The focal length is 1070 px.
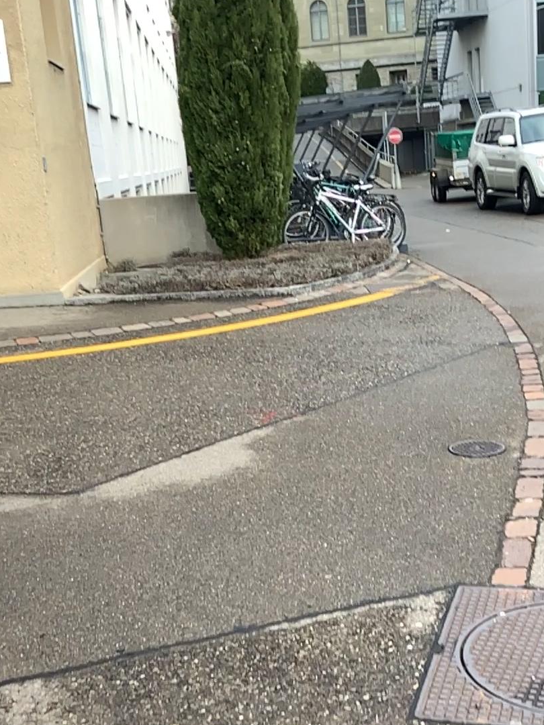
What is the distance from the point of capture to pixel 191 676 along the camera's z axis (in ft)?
9.79

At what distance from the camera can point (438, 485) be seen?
4.28 meters

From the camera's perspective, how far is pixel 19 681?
303 cm

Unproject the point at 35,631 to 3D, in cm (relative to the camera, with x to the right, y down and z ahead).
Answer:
(-73, 83, 331)

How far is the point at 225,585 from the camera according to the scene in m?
3.52

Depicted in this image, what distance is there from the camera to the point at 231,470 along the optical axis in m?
4.73

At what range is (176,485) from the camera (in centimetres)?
454

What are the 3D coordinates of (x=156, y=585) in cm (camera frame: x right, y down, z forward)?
(-39, 74, 356)

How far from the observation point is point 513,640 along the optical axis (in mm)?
3036

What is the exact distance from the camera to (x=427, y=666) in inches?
116

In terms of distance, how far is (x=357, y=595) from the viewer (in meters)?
3.39
